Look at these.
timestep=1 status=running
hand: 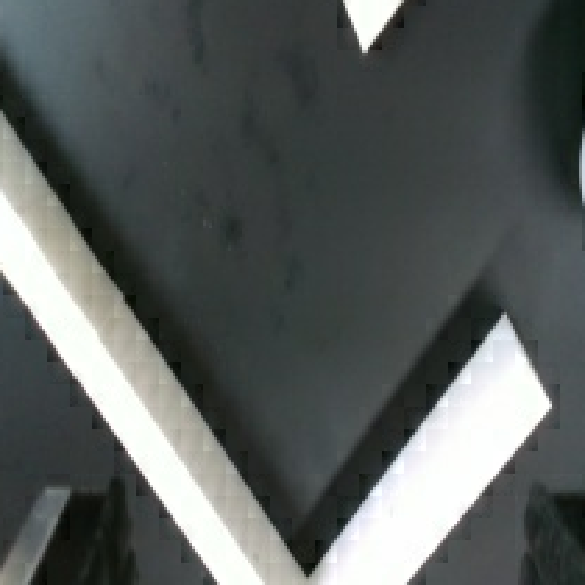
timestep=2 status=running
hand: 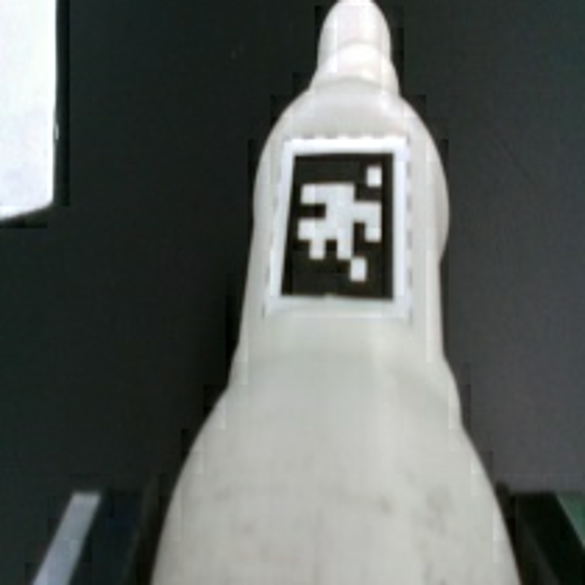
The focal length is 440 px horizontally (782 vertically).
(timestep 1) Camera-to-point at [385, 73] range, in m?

0.217 m.

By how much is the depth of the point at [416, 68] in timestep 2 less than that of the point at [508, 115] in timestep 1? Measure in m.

0.068 m.

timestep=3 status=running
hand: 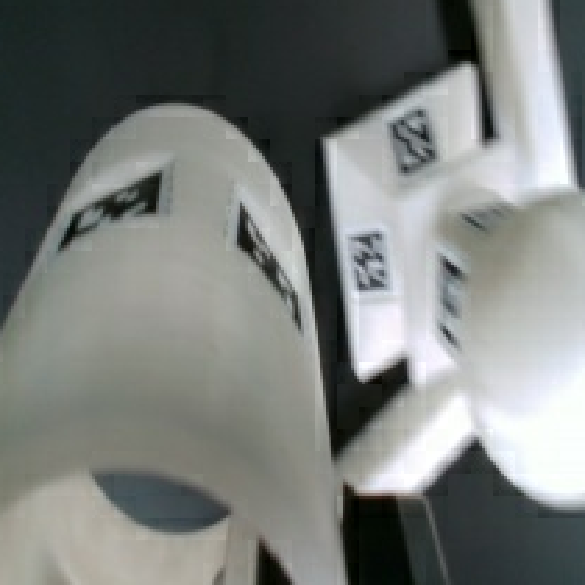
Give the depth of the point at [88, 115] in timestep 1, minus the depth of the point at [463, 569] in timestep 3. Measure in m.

-0.056 m.

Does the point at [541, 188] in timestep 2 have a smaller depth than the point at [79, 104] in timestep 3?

Yes.

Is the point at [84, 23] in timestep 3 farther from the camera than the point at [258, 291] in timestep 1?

No.

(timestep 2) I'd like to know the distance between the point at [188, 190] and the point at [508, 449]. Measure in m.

0.098 m.

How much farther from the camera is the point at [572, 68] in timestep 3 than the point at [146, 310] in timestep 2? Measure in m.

0.133 m.

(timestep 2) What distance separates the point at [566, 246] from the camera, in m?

0.127 m.

